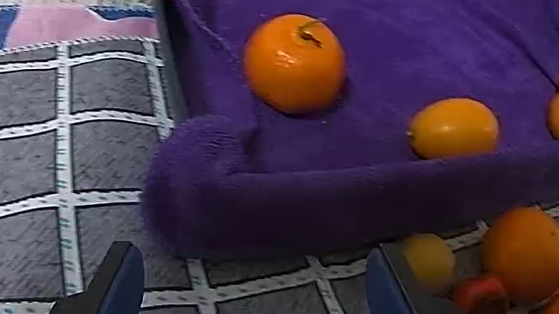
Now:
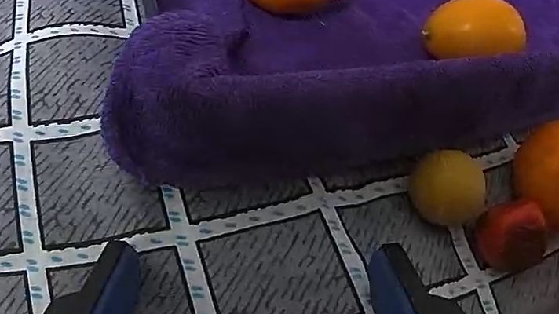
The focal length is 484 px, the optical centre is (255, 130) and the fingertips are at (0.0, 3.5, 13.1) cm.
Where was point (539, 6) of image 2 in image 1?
[518, 100]
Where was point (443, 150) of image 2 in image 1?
[420, 234]
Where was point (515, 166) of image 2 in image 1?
[484, 246]
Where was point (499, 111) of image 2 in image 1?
[473, 200]
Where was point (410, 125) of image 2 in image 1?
[394, 214]
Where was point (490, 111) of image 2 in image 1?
[464, 200]
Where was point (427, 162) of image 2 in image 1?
[406, 243]
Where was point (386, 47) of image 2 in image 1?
[377, 143]
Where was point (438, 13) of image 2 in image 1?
[422, 115]
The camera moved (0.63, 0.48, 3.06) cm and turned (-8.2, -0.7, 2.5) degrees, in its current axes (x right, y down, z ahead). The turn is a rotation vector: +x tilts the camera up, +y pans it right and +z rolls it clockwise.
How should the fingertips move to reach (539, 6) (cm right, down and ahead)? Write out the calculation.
Same point in image 1: (518, 100)
Lens distortion: too large to triangulate
Estimated depth: about 22.4 cm
Right of the camera: about 15.5 cm
Down from the camera: about -6.7 cm
From the fingertips = (right, down, depth) - fingertips = (15.5, -6.7, 22.4) - (0.0, 3.5, 13.1) = (15.5, -10.2, 9.3) cm
Between the fingers? no
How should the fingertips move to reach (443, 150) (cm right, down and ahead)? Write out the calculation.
Same point in image 1: (420, 234)
Lens distortion: too large to triangulate
Estimated depth: about 14.0 cm
Right of the camera: about 5.7 cm
Down from the camera: about 0.6 cm
From the fingertips = (right, down, depth) - fingertips = (5.7, 0.6, 14.0) - (0.0, 3.5, 13.1) = (5.7, -2.9, 0.9) cm
Between the fingers? no
